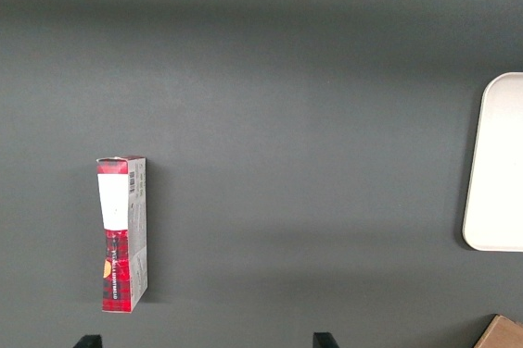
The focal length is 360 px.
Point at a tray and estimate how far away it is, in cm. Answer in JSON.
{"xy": [499, 162], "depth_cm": 52.9}
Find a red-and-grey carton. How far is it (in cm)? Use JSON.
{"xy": [122, 233], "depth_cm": 44.7}
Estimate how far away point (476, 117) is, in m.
0.518
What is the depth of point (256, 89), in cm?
50.6
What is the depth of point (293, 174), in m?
0.530
